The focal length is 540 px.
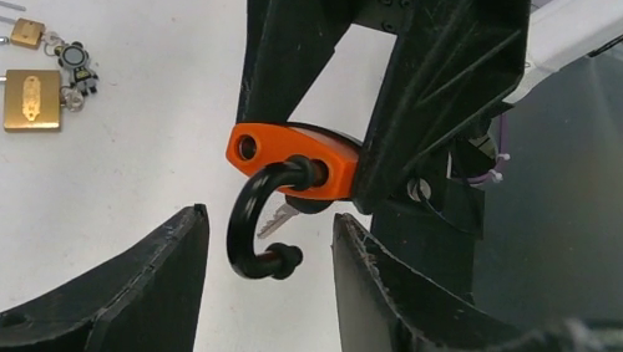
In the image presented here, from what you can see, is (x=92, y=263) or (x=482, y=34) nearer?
(x=482, y=34)

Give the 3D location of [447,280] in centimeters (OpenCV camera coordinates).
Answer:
(15.0, 11.5, 60.7)

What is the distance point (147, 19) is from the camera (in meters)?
0.607

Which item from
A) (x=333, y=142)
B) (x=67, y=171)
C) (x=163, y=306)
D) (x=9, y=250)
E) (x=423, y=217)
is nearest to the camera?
(x=163, y=306)

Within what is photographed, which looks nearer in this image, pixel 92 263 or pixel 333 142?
pixel 333 142

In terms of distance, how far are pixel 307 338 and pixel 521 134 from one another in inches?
15.94

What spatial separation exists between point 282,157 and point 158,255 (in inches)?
2.84

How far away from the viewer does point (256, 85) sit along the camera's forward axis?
0.624 feet

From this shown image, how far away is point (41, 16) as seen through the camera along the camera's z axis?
566 millimetres

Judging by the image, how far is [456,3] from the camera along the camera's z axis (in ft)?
0.490

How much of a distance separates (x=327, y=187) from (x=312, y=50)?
68 millimetres

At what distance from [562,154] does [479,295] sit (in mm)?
255

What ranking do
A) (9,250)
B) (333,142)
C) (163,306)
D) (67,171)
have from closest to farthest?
(163,306) → (333,142) → (9,250) → (67,171)

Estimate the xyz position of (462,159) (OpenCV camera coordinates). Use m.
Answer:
(0.186, -0.020, 0.673)

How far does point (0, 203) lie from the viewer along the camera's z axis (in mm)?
488

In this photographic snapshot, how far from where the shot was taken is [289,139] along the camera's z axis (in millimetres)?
169

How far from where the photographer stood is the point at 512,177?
2.287ft

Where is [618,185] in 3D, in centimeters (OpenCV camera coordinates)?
(42.0, 1.3, 75.6)

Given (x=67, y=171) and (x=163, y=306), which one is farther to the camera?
(x=67, y=171)

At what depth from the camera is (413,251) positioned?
60.6cm

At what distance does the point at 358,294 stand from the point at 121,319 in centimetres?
3.8

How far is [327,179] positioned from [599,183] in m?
0.694

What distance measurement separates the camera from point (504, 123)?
0.715 meters
